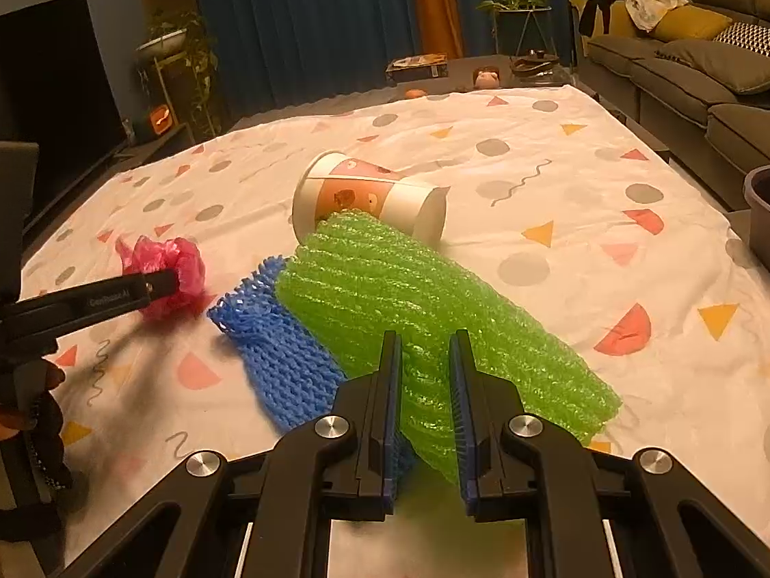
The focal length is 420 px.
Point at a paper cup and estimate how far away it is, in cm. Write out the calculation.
Location: (338, 180)
Edges: (295, 195), (445, 201)
Size in the image = sqrt((445 - 295)**2 + (201 - 195)**2) = 150 px
Actual size ~ 9.4 cm
Distance from the camera = focal length * actual size / size in the image = 420 * 9.4 / 150 = 26.3 cm
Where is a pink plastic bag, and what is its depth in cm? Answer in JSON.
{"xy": [152, 255], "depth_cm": 24.2}
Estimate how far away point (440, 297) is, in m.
0.126
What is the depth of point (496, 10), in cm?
117.6
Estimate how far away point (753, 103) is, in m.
1.176
